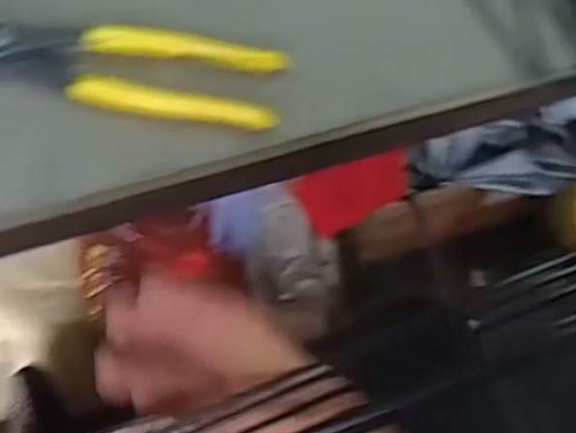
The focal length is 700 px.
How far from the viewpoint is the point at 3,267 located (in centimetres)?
99.8

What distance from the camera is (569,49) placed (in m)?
0.407

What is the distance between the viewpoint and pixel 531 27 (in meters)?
0.415

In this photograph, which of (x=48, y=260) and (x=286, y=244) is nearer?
(x=48, y=260)

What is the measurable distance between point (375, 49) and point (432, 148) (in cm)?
62.1

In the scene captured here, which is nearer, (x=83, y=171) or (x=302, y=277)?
(x=83, y=171)

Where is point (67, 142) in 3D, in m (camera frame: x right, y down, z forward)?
(-0.118, -0.039, 0.374)

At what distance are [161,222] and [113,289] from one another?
0.122 m

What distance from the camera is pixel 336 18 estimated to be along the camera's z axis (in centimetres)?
41.5

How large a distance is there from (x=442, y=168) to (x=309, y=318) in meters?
0.312

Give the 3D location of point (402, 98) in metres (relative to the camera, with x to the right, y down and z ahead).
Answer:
(0.064, -0.065, 0.394)

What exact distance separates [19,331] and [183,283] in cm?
25.6

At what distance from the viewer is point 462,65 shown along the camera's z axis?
15.84 inches

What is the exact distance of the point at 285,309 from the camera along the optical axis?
112.2 cm

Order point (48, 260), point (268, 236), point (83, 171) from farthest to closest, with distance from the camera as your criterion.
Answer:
point (268, 236), point (48, 260), point (83, 171)

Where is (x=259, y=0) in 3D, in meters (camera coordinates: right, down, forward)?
(-0.017, -0.128, 0.418)

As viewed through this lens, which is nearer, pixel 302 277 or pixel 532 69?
pixel 532 69

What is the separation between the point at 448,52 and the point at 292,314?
76.7 cm

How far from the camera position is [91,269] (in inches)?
40.18

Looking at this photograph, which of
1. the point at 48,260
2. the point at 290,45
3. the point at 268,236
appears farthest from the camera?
the point at 268,236

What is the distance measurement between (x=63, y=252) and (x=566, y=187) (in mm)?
731

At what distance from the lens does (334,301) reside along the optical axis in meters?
1.111

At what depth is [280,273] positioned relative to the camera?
113.0cm
